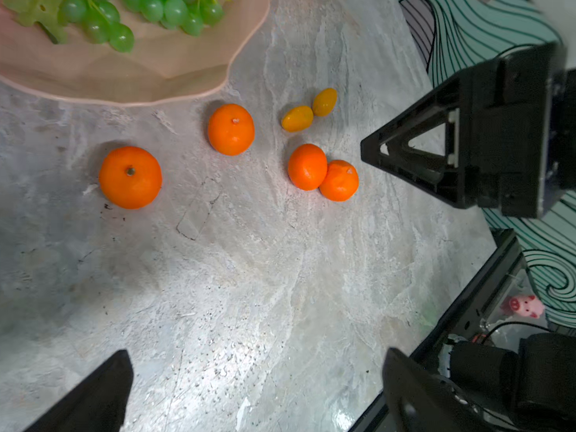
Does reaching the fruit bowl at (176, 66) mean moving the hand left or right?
left
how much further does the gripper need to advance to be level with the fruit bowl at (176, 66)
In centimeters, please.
18.5 centimeters
